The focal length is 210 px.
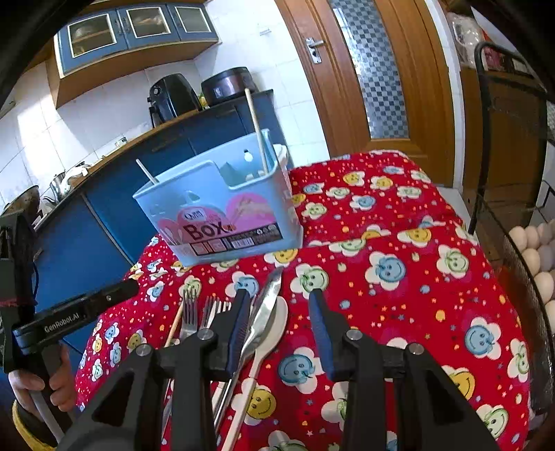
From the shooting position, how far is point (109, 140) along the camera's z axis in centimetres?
79.1

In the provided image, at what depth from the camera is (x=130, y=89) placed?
794mm

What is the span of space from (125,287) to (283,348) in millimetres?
157

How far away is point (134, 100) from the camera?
0.845 m

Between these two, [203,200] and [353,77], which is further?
[353,77]

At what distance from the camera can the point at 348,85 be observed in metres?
0.941

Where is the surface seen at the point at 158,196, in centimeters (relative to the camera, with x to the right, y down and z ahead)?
(-14.2, -5.3, 21.8)

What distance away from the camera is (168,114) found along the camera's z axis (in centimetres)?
81.5

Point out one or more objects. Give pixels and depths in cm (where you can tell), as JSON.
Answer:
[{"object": "table knife", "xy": [267, 305], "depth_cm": 19.3}, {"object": "wooden chopstick", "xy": [256, 128], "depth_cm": 21.0}, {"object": "white spoon", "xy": [273, 326], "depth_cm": 17.6}, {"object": "pale handle", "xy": [146, 172]}]

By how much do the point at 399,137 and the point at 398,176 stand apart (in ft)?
3.456

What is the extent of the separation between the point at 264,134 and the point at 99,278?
652mm

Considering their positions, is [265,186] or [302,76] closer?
[265,186]

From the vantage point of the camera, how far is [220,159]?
24.6 centimetres

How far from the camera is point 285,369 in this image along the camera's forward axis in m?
0.146

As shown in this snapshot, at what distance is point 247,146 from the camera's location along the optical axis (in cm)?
23.2

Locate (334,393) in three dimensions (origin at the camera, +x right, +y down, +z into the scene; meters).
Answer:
(0.039, 0.107, 0.118)

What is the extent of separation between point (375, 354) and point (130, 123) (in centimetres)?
140.9

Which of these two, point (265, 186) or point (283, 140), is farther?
point (283, 140)
